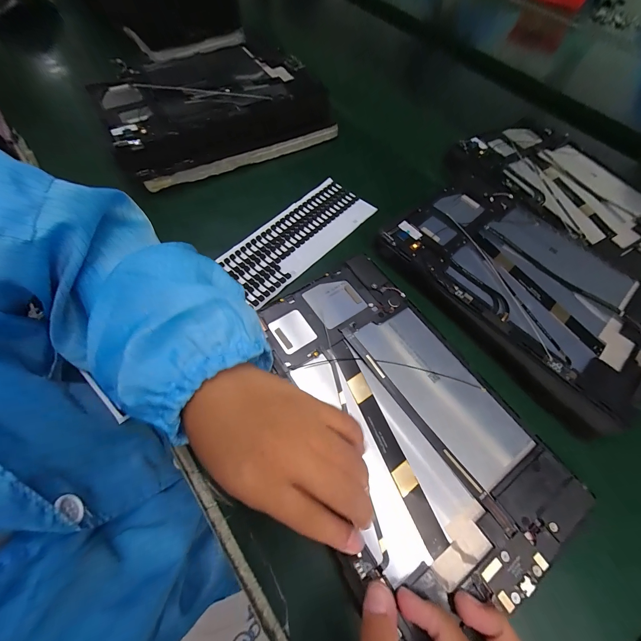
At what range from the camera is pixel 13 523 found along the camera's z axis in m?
0.151

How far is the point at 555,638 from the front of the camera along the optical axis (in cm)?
17.9

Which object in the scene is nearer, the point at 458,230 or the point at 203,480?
the point at 203,480

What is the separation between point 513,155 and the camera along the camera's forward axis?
0.371 metres

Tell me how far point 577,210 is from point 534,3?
74.6cm

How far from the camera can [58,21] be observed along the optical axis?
1.608ft

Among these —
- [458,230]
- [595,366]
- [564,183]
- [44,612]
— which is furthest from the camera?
[564,183]

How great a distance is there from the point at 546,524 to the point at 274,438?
17.6cm

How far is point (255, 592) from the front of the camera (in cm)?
18.0

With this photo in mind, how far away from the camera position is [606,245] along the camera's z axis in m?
0.309

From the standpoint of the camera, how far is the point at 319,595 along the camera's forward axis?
0.184 meters

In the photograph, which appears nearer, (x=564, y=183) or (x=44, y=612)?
(x=44, y=612)

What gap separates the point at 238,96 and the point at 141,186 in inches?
5.80

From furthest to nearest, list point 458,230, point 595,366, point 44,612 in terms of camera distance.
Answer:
point 458,230 > point 595,366 > point 44,612

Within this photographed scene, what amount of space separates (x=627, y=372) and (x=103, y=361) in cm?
37.2

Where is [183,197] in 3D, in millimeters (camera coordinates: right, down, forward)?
(-160, -144, 345)

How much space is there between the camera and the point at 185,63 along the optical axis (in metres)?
0.354

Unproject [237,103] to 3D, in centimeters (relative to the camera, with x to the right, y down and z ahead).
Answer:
(-9.2, -23.9, 32.6)

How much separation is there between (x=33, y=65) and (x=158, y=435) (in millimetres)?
704

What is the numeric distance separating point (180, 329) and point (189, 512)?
0.702 ft

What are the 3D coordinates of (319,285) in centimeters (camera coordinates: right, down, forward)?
(-0.1, -3.0, 25.8)

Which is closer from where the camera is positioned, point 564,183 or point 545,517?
point 545,517

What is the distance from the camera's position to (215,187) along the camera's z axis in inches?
13.91
